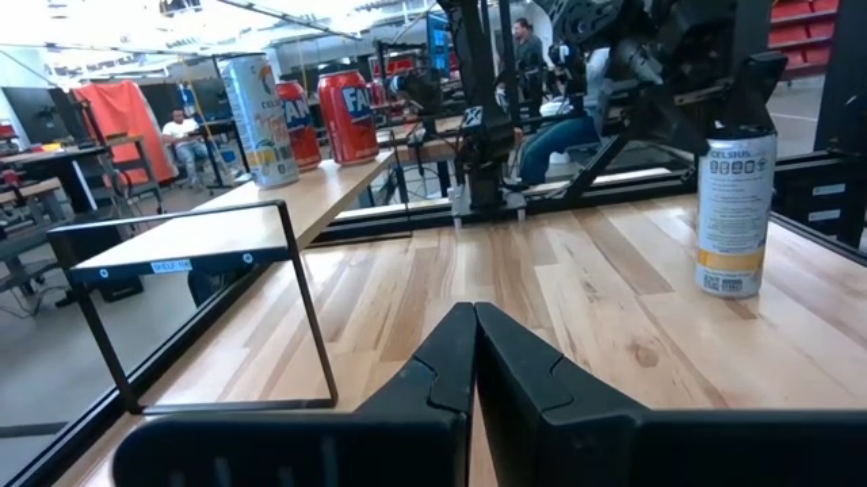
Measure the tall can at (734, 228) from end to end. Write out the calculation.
Physical size ≈ 16.0 cm
Endpoints: (732, 298), (738, 130)
Size in the image = √((738 - 732)² + (298 - 130)²) = 168 px
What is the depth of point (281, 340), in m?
0.489
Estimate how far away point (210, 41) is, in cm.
389.7
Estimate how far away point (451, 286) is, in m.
0.550
